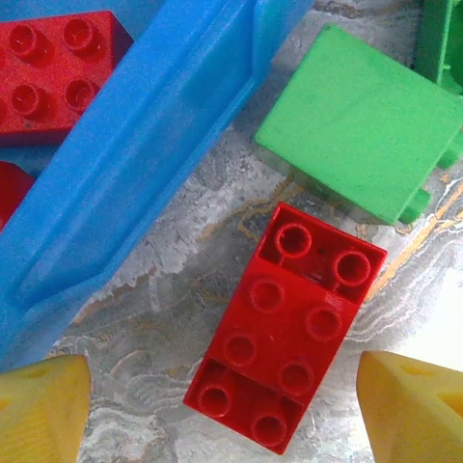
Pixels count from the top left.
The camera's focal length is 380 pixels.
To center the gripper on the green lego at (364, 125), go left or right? right
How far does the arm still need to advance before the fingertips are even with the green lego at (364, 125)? 1.9 cm
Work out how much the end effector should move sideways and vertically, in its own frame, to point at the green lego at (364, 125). 3.2 cm to the right and 5.6 cm up
